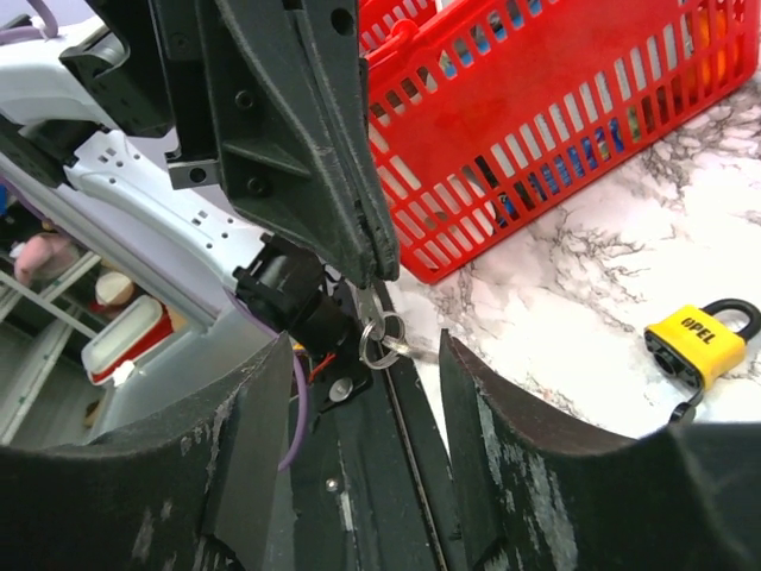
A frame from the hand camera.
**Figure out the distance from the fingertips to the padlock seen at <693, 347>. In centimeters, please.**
~24.4 cm.

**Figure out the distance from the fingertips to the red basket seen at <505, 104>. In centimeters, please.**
~32.6 cm.

